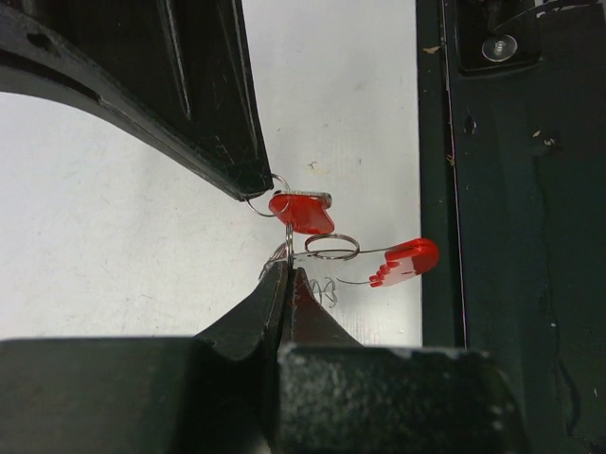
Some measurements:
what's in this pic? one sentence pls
A close-up wrist or gripper camera view of dark gripper parts by a small bent-wire item with red tips, over a pale surface with a dark green-black panel on the right.
how far is it the point near <302, 212> to the thin silver shaft near <375, 251>
Use a full sentence.
Between the point near <302, 212> and the thin silver shaft near <375, 251>, the distance is 19.7 centimetres.
Depth estimate for the surface at <212, 68>, please. Use a full sentence.
The camera is separated from the surface at <212, 68> by 13.3 centimetres.
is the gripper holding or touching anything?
Looks like a thin metal wire piece
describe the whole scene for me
Dark pointed parts come in from the top left and the bottom, meeting near thin looped metal wire with two red pieces on it. Behind them is a pale, slightly speckled surface. A dark, scuffed panel runs down the right side, with a small round shiny fitting near the top.
Range to the thin silver shaft near <375, 251>? Use a full sentence.
From where the picture was taken, the thin silver shaft near <375, 251> is about 34.1 centimetres away.
